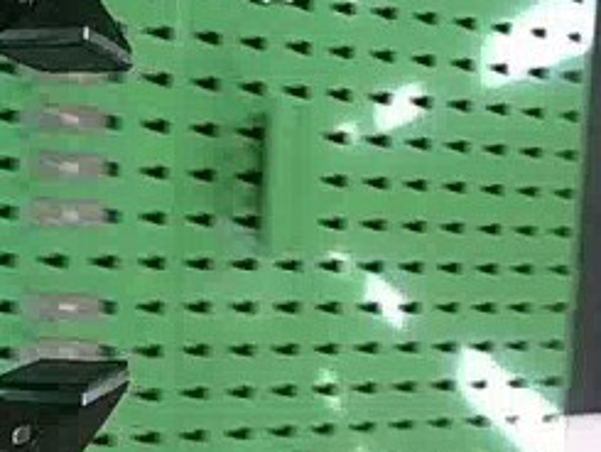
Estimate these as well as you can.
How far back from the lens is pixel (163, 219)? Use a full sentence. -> The range from the camera to pixel (163, 219) is 609 millimetres.
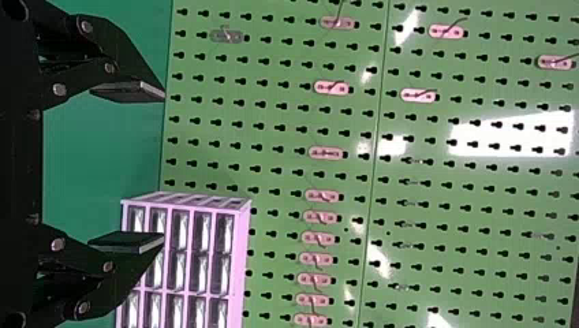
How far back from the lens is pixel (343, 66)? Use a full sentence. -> The range from the camera to pixel (343, 66) is 674 millimetres.
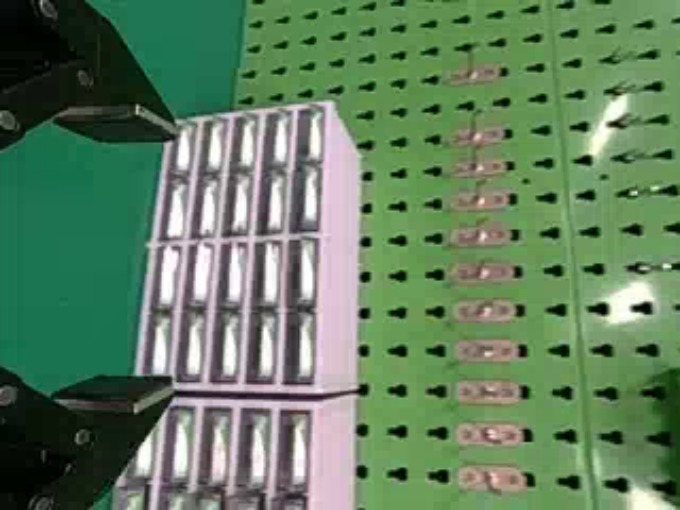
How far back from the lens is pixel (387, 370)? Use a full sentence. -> The range from the camera to pixel (387, 370) is 590 millimetres.
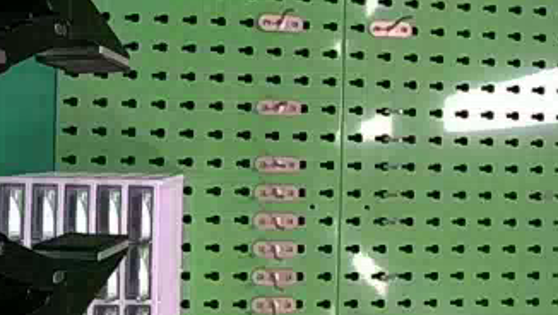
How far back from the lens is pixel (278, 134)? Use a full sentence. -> The range from the camera to pixel (278, 134) is 677 millimetres.
